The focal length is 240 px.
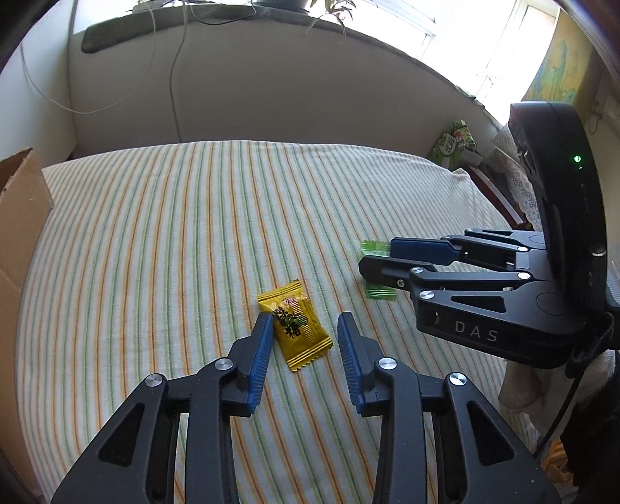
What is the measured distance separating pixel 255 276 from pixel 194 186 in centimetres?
9.6

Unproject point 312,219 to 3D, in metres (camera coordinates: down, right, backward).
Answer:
(-0.030, 0.006, -0.187)

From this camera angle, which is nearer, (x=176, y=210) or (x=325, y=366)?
(x=325, y=366)

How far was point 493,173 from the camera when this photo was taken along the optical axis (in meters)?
0.83

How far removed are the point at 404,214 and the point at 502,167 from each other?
1.16 m

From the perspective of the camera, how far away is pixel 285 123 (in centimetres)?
54.4

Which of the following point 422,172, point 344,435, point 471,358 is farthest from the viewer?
point 422,172

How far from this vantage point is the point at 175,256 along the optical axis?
136 mm

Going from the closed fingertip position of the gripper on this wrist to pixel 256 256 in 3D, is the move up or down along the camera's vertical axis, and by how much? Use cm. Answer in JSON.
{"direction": "up", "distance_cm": 3.5}

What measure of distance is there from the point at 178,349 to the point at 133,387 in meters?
0.04

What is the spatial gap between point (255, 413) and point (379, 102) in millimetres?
738

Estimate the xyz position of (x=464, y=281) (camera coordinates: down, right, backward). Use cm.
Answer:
(1.1, 7.6, -9.6)

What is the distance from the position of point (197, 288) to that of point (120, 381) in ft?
0.24

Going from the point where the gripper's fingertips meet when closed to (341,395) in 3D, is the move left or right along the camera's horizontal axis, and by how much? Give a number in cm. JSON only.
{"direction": "right", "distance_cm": 2.0}

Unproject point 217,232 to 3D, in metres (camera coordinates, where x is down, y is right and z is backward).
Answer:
(-0.017, -0.060, -0.155)

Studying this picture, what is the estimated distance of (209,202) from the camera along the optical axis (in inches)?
6.63

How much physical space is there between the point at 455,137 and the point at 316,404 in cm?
92.9

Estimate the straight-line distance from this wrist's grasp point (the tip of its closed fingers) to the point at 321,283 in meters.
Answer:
0.03

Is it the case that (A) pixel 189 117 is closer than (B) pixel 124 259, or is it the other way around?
(B) pixel 124 259

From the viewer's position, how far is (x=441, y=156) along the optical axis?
2.424 feet

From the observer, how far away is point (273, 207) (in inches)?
7.19

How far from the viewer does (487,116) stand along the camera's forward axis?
65.1 centimetres

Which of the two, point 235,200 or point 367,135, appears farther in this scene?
point 367,135

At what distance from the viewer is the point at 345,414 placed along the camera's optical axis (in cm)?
10.7

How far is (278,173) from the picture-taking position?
20.9 centimetres

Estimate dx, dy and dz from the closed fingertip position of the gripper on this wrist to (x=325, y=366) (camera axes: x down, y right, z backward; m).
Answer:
(0.025, 0.011, 0.008)

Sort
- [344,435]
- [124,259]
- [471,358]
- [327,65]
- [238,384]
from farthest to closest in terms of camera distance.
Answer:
[327,65], [471,358], [124,259], [344,435], [238,384]
